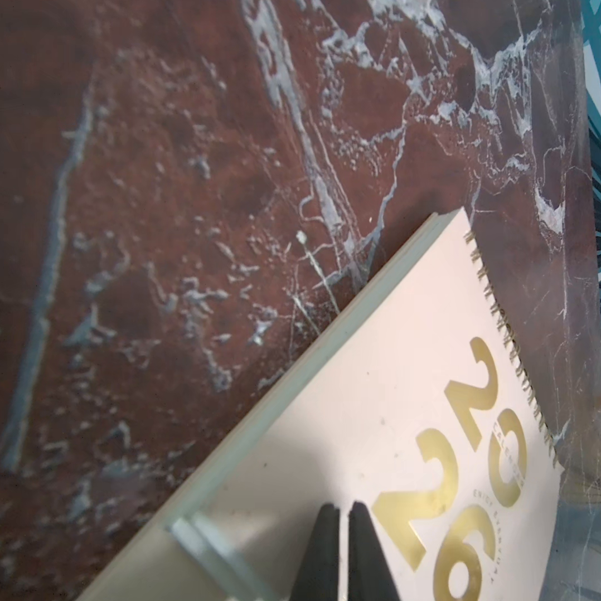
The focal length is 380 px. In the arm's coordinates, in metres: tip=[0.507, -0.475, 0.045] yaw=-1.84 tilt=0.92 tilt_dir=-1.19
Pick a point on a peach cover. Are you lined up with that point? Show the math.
Peach cover: pixel (386, 378)
Where the gripper would land if lowered straight down: (321, 508)
Offset right in the image ~ 0.027 m
Offset up in the image ~ 0.029 m
Image right, in the arm's axes = (cos(yaw), sin(yaw)) = (cos(-1.84), sin(-1.84)) = (-0.266, -0.964)
Image up, in the arm's axes = (-sin(yaw), cos(yaw)) = (0.964, -0.266)
Move = offset right * image right + offset up * image up = 0.027 * (-0.266, -0.964) + 0.029 * (0.964, -0.266) = (0.021, -0.034) m
New position = tip + move = (0.507, -0.475) + (0.021, -0.034) = (0.528, -0.509) m
Length of the move = sqrt(0.021**2 + (-0.034)**2) = 0.040 m
Lined up (within 0.02 m)? 0.040 >= 0.02, so no
